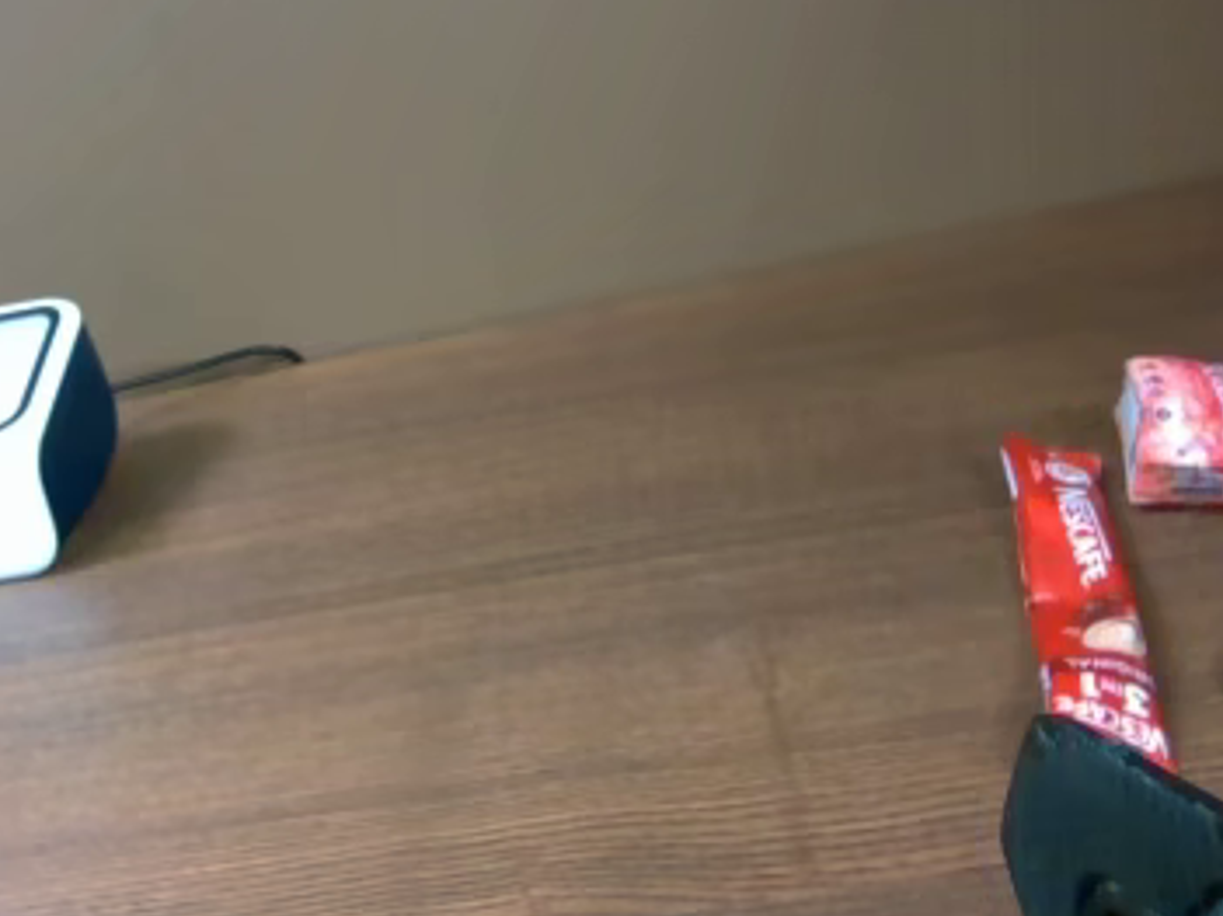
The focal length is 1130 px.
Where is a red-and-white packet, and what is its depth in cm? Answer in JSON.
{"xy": [1095, 680], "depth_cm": 30.5}
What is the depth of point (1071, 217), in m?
0.606
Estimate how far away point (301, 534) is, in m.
0.489
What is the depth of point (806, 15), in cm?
57.0
